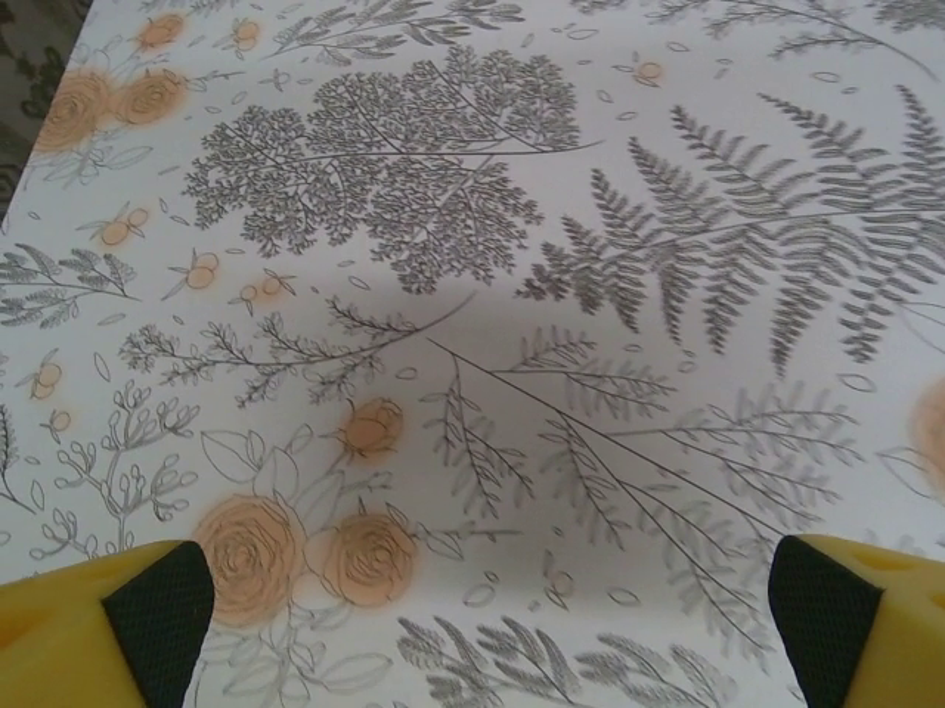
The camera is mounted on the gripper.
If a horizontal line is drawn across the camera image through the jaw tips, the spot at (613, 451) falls above it.
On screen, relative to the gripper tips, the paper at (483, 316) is higher.
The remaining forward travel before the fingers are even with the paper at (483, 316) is 10.8 centimeters.
